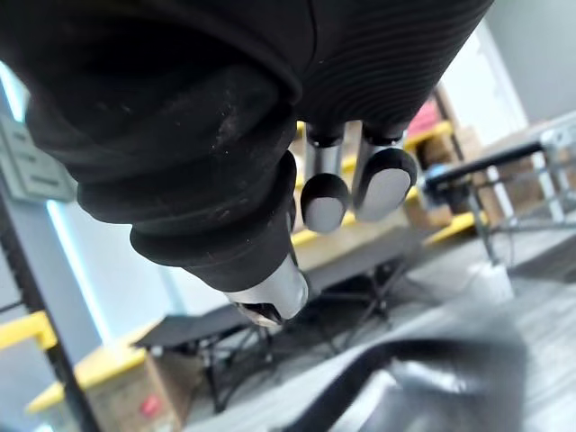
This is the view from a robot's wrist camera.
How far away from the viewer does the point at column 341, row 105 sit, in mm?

78

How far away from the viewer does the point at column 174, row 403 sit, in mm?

1222

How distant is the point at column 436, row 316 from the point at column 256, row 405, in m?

0.851

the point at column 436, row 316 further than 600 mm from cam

yes

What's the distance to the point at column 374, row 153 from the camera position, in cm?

10.7

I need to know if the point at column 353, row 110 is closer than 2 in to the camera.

no

